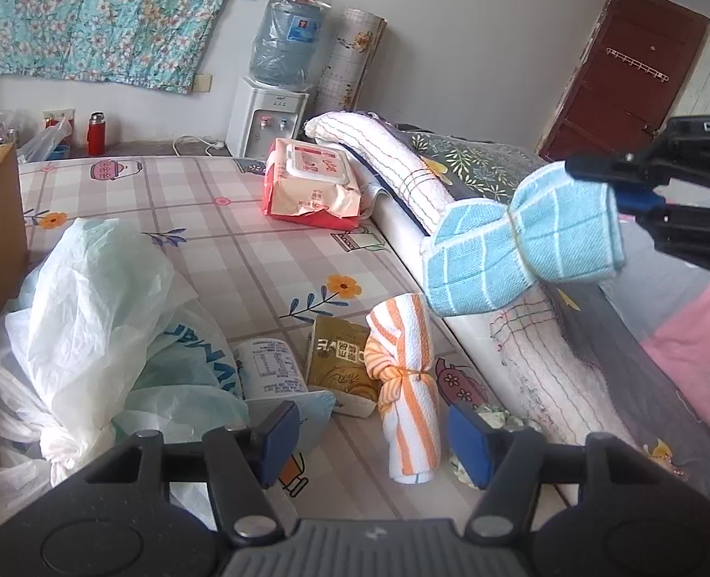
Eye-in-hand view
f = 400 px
(1) Range to the spot at 173,84? Round it. Don't use digits.
Solution: One hundred fifty-two centimetres
(2) Range to the spot at 183,148? Round it. Don't use digits.
Solution: One hundred sixty-nine centimetres
(3) Tell me the distance from the viewpoint to the spot at 117,239. Round it. Don't use digits.
Solution: Seventeen centimetres
(4) In the actual world, the spot at 54,405 is how far from the spot at 117,239? Round it. Don't use digits.
Solution: Nine centimetres
(5) i need the depth for the spot at 54,405
Round it. Don't use digits.
Solution: Twelve centimetres
(6) Check: the spot at 360,43 nearer than 400 centimetres to camera? Return a boolean.
Solution: True
(7) Which has the larger distance to the camera, the spot at 291,277 or the spot at 317,76?
Solution: The spot at 317,76
